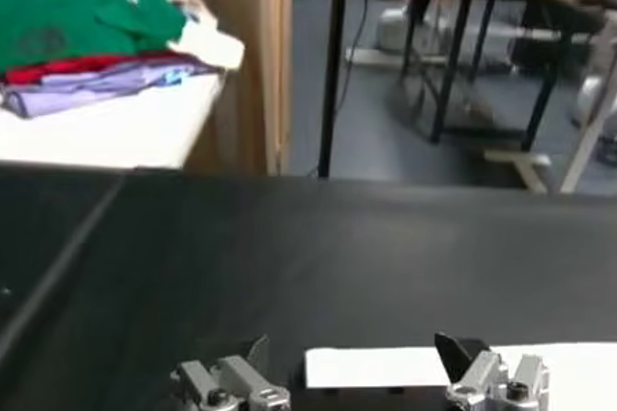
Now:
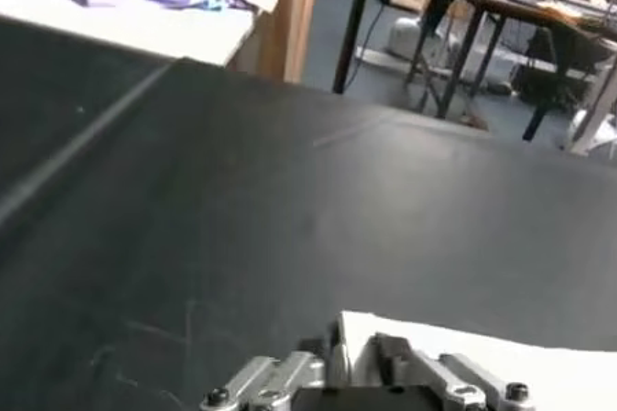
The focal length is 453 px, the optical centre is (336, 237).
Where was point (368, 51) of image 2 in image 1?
[358, 50]
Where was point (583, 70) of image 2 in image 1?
[586, 32]
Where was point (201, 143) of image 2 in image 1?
[156, 303]
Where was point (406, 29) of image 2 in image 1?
[393, 22]
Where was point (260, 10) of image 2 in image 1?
[226, 70]
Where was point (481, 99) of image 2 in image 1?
[481, 81]
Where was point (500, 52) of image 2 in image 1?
[495, 29]
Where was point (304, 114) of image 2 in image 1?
[279, 220]
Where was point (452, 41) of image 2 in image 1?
[443, 26]
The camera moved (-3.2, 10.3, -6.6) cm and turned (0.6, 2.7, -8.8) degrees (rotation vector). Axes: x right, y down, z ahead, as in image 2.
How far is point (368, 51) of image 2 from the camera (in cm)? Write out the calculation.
In image 1: (358, 50)
Lens distortion: small
Corrected for the turn = (358, 50) rotated by (-0.6, -2.7, 8.8) degrees = (364, 60)
Parallax in y = 60 − 51 = 9 px, too small to triangulate
Depth ≈ 361.9 cm
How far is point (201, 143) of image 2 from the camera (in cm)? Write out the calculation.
In image 1: (156, 303)
Lens distortion: small
Corrected for the turn = (156, 303) rotated by (-0.6, -2.7, 8.8) degrees = (122, 279)
Parallax in y = 279 − 143 = 136 px
Pixels from centre = 279 − 237 = 42 px
Depth = (focal length × move down − pixels from centre × move ahead) / parallax = (453 × 10.3 − 42 × (-6.6)) / 136 = (4665.9 − (-277.2)) / 136 = 4943.1 / 136 = 36.3 cm
